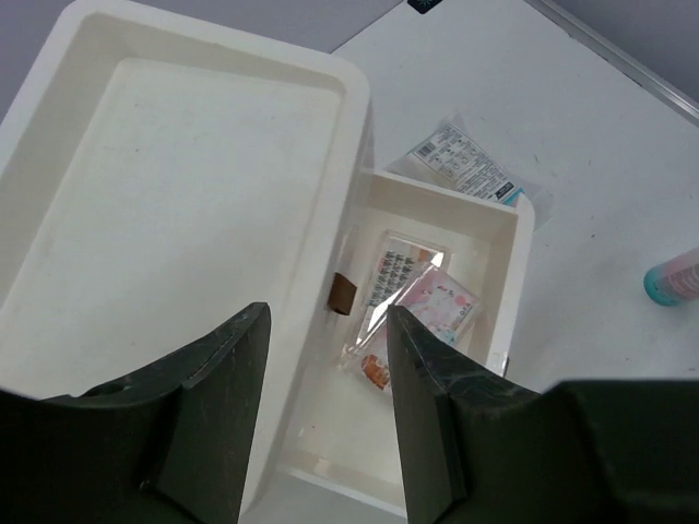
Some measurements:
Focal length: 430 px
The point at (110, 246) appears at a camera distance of 252 millimeters.
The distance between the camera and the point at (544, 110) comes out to 522 millimeters.
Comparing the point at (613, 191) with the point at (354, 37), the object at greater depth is the point at (354, 37).
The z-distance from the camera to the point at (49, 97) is 253 millimeters.
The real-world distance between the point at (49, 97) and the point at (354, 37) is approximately 431 millimeters.
